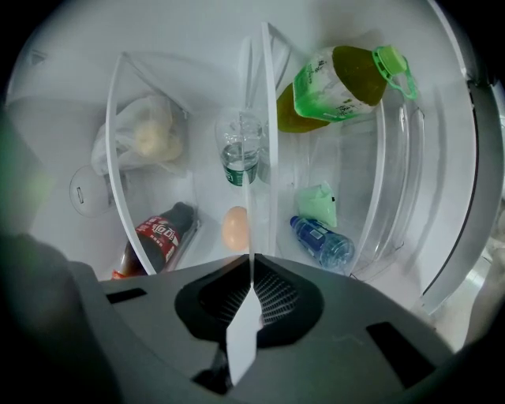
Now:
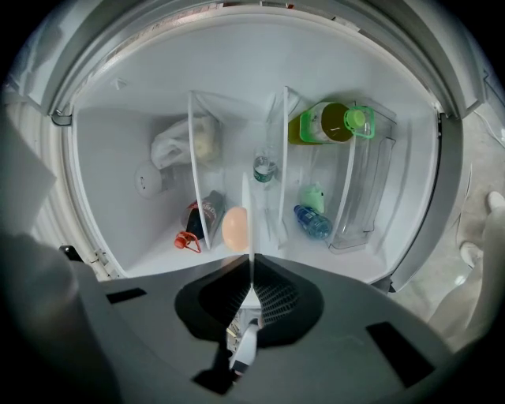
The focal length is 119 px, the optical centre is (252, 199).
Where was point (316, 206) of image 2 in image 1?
[324, 217]
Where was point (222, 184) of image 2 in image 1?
[192, 193]
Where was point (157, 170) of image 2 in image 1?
[100, 178]
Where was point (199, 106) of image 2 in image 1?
[141, 80]
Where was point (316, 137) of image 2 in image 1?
[327, 97]
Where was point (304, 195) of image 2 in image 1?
[305, 202]
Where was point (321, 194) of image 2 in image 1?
[332, 199]
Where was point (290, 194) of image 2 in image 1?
[284, 202]
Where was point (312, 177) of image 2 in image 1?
[311, 177]
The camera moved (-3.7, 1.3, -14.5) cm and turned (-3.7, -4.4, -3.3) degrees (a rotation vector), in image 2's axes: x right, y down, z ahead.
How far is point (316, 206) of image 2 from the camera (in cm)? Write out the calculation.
Match in image 1: (324, 217)
Lens distortion: too large to triangulate
Depth by eye ≈ 37.9 cm
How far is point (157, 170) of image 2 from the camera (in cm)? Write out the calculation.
Match in image 1: (100, 178)
Lens distortion: too large to triangulate
Depth by eye ≈ 33.8 cm
